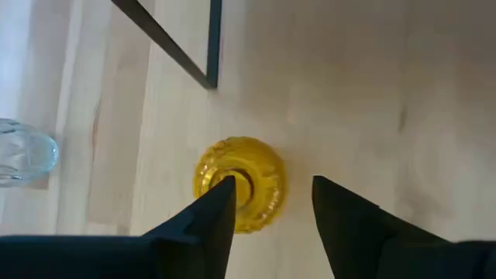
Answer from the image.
Input: is the gripper right of the small amber vase
Output: Yes
Input: how far forward must the claw go to be level with the small amber vase
Use mm.
Output: 30 millimeters
